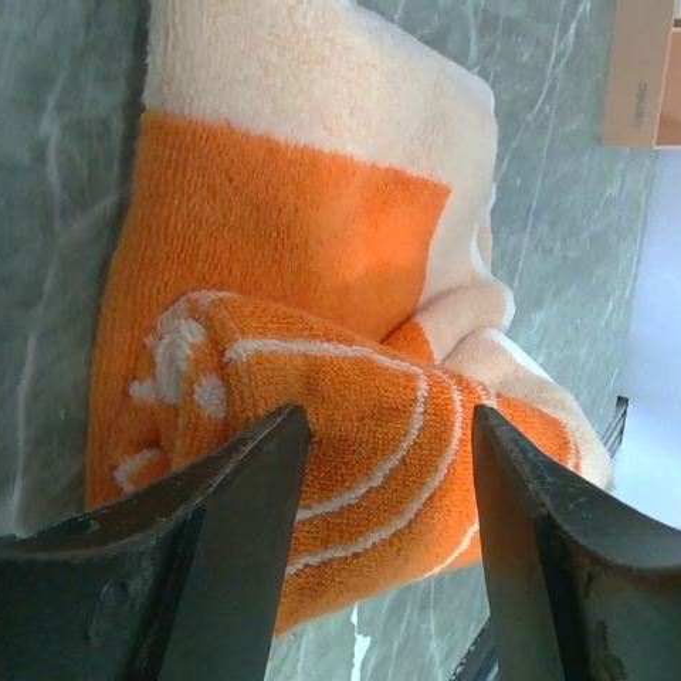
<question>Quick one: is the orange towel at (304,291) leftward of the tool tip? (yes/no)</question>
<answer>yes</answer>
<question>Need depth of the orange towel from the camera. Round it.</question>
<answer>7 in</answer>
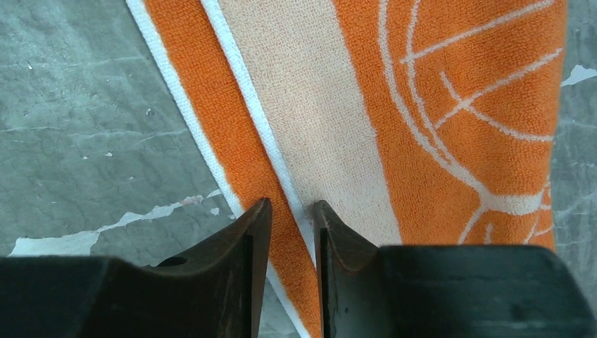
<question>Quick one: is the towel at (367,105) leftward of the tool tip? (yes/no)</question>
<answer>no</answer>
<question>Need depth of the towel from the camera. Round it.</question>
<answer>6 in</answer>
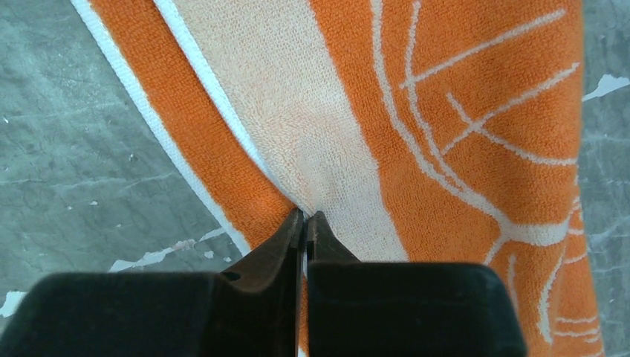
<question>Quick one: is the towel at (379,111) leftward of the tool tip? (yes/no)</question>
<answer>no</answer>
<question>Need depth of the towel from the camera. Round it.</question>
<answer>5 in</answer>
